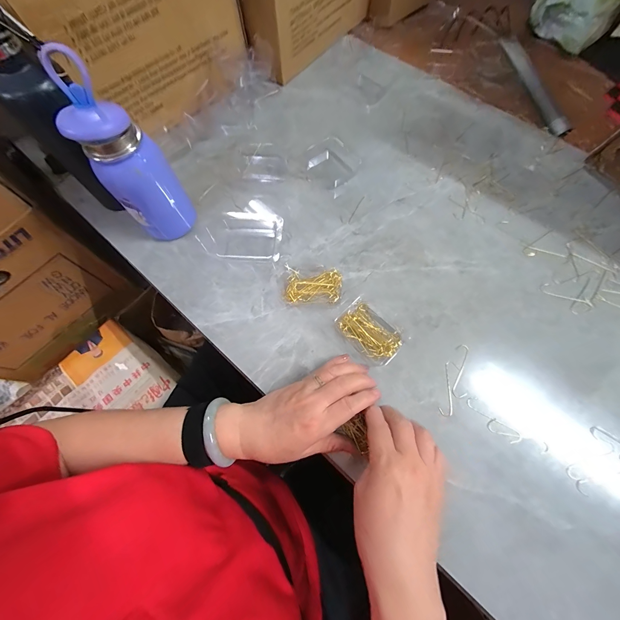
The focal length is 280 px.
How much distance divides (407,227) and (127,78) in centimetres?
45.4

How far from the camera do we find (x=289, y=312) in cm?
36.6

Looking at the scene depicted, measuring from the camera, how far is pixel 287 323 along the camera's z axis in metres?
0.360

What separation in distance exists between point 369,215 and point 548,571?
436 mm

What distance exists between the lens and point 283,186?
0.443 meters

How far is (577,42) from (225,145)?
0.680 metres

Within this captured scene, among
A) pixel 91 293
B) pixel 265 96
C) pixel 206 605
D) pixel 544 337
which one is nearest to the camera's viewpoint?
pixel 206 605

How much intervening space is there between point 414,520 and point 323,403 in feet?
0.375

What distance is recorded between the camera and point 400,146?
0.469 metres

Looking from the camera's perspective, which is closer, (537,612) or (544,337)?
(537,612)

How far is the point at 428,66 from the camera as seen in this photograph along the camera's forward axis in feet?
1.759

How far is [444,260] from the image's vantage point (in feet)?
1.273

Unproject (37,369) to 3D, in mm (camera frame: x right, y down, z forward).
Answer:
(-616, 133, 643)

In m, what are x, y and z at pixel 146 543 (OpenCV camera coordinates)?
(-0.115, 0.164, 0.200)

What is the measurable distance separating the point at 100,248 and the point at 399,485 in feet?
3.986

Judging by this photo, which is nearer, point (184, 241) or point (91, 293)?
point (184, 241)

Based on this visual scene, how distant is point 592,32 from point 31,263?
1095 millimetres

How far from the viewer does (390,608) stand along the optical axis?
0.692 feet

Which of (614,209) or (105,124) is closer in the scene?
(105,124)

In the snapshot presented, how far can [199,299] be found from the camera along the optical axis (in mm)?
378

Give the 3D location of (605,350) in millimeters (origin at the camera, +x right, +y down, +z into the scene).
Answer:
(353, 49, 340)

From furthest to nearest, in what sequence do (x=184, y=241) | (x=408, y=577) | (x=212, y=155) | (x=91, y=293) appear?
(x=91, y=293) → (x=212, y=155) → (x=184, y=241) → (x=408, y=577)

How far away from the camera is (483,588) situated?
0.866 feet
